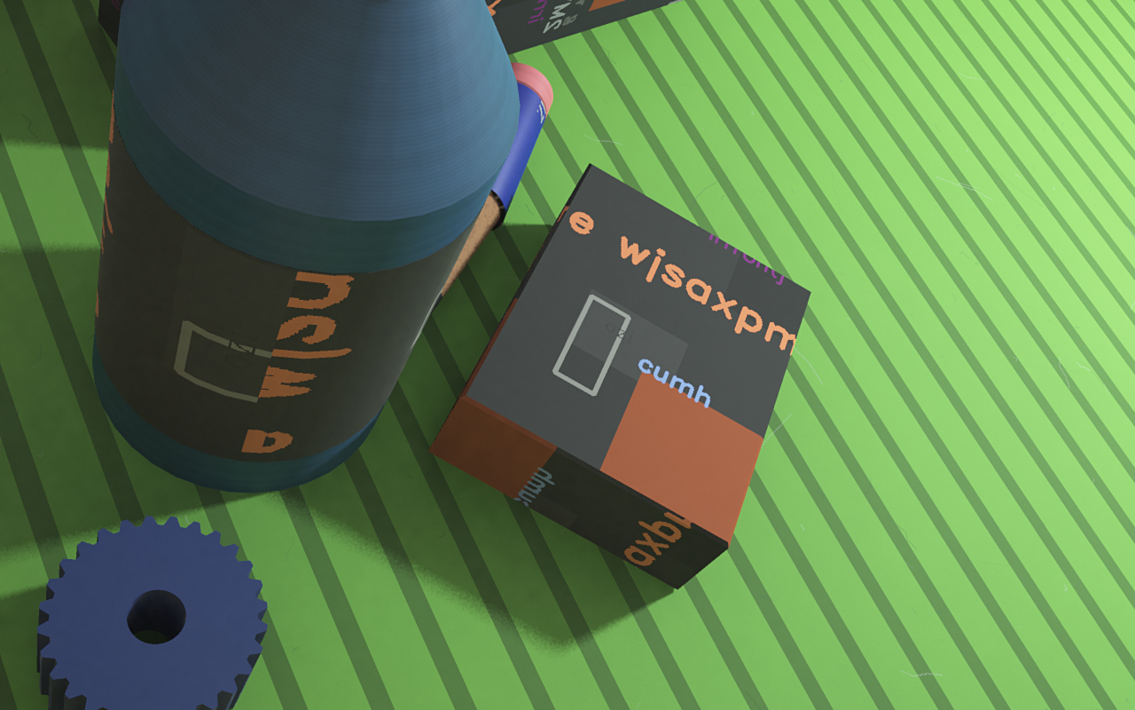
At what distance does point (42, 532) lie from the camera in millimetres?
228

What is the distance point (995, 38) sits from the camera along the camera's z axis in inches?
17.77

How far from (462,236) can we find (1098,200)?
30.5cm

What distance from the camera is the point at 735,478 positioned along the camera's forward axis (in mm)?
262

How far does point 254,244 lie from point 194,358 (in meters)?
0.038

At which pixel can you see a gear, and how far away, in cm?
(153, 597), 21.2 cm

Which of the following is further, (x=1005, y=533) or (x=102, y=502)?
(x=1005, y=533)

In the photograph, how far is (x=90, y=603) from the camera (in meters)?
0.203

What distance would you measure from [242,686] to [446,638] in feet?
0.157

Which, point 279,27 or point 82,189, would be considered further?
point 82,189

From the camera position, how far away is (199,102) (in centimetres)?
16.6

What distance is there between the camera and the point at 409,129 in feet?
0.561

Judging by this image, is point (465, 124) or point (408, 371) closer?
point (465, 124)

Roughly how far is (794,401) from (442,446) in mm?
104

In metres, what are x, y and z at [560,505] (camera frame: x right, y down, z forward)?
(-0.002, 0.034, 0.264)

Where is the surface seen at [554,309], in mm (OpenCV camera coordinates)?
(-3, -10, 268)

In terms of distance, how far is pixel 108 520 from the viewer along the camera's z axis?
0.768 feet

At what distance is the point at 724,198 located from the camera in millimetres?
349
